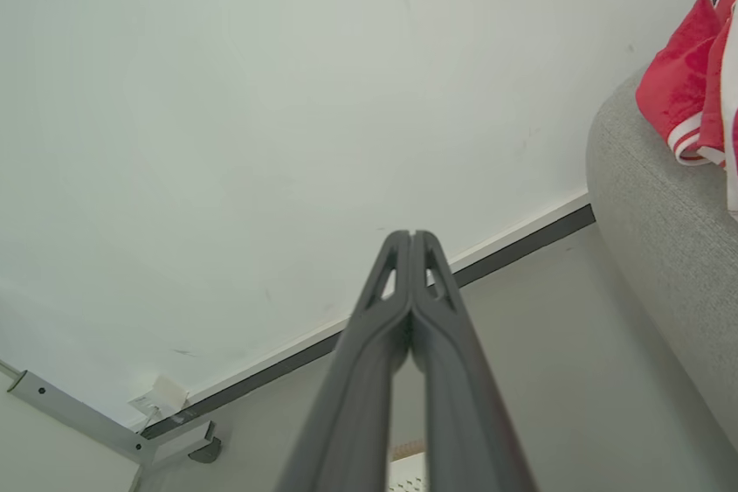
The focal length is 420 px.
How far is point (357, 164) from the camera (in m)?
0.691
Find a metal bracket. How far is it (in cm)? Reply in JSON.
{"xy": [178, 443], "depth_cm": 87.2}
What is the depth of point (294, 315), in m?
0.871
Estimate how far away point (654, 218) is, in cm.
30.4
